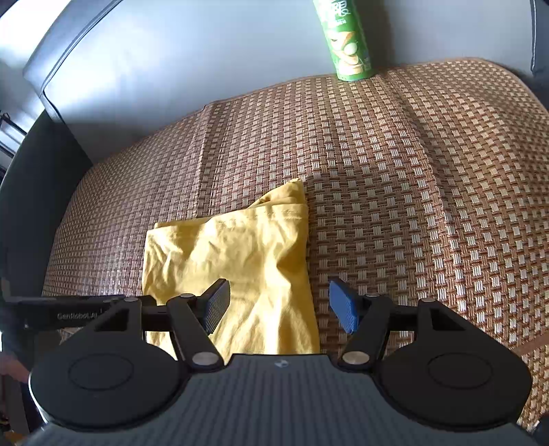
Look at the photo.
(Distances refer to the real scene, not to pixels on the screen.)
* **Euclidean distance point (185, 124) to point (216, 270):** 370 mm
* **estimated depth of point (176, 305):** 87 mm
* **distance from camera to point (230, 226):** 270 mm
